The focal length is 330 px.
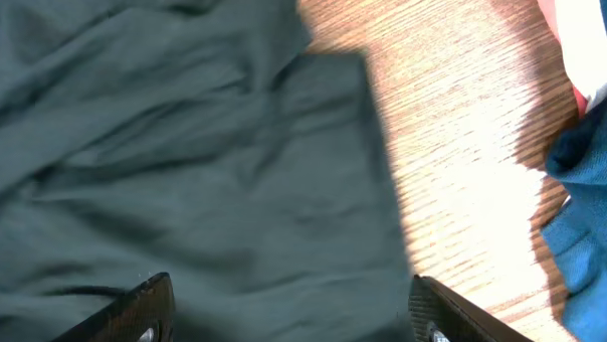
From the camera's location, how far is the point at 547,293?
0.232m

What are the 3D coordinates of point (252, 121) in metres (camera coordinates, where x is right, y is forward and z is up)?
(-0.033, 0.212, 0.032)

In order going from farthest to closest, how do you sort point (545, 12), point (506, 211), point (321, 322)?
point (321, 322) → point (506, 211) → point (545, 12)

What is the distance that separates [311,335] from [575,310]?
0.183 m

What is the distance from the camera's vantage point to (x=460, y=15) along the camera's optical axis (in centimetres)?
19.4

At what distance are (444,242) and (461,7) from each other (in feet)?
0.493

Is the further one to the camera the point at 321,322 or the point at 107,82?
the point at 321,322

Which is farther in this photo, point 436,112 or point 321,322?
point 321,322

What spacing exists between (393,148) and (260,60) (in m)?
0.101

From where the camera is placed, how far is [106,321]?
0.063m

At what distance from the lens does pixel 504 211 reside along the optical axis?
0.220m

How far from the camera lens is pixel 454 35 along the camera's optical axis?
197 millimetres

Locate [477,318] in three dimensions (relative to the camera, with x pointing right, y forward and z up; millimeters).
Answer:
(36, 67, -30)

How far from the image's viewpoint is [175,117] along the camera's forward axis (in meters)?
0.213

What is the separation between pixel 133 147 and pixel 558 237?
0.286m

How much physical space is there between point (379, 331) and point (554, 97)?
19.7cm

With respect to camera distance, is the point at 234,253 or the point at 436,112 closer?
the point at 436,112

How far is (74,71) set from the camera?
0.208m

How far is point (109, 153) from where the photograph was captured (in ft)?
0.719

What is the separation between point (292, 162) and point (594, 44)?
0.181 metres

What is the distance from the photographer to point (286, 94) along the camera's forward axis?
8.16 inches

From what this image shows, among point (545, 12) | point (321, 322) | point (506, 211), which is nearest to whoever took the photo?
point (545, 12)

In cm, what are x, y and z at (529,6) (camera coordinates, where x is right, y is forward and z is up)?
(13.3, 19.2, 9.7)
